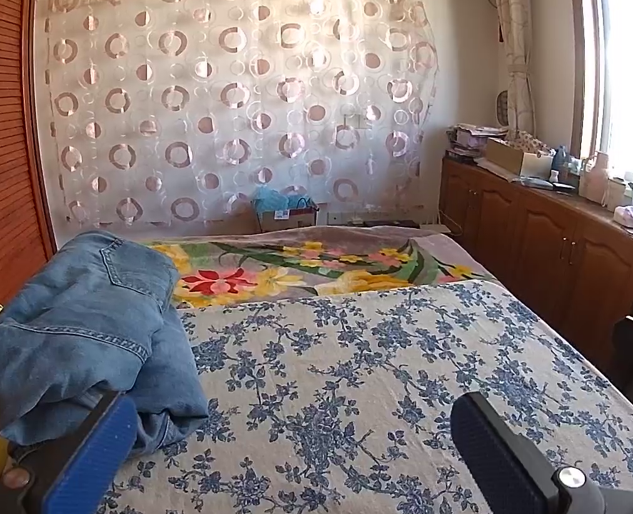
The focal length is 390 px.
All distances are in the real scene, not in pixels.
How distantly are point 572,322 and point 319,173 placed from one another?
1.543 metres

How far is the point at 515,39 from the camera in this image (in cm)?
173.6

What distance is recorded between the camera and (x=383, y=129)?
2128 mm

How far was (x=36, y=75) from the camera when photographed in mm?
1550

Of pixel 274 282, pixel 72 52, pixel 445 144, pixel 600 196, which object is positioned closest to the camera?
pixel 274 282

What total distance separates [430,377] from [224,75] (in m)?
1.931

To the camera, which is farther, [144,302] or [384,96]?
[384,96]

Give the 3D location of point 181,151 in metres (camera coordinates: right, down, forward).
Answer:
(-0.728, -0.584, 1.951)

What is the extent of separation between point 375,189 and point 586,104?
1359 mm

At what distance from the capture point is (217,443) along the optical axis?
307 millimetres

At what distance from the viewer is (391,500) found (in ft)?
0.841

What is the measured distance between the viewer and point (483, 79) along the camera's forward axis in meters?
2.154

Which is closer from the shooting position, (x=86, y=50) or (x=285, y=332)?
(x=285, y=332)

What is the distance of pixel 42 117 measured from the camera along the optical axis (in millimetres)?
1656

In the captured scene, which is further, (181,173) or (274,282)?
(181,173)

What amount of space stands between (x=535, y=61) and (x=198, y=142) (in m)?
2.017

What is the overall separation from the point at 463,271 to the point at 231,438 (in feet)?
3.762

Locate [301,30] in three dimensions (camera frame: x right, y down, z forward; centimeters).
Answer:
(-6.3, -124.2, 184.6)

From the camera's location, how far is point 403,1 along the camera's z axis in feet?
6.095

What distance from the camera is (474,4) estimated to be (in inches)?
76.68

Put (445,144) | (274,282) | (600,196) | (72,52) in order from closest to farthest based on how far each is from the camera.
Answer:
(274,282)
(600,196)
(72,52)
(445,144)

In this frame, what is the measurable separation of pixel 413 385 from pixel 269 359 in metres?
0.164

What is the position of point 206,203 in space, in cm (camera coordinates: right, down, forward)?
(-61.8, -30.7, 209.6)
